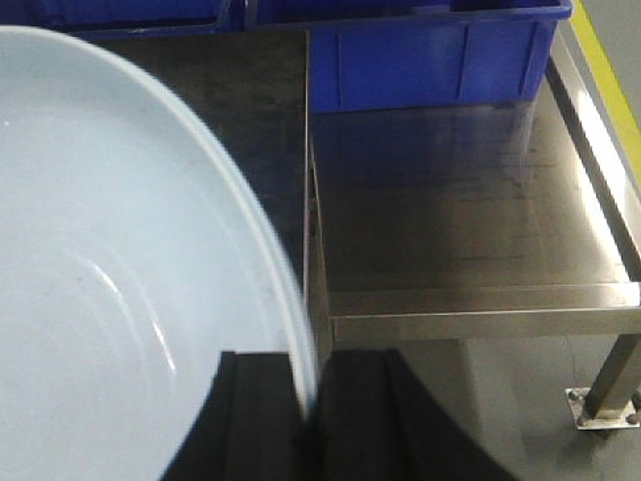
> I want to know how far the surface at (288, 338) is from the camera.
~11.3 cm.
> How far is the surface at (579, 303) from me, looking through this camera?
~80.2 cm.
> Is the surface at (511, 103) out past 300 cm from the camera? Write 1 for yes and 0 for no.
0
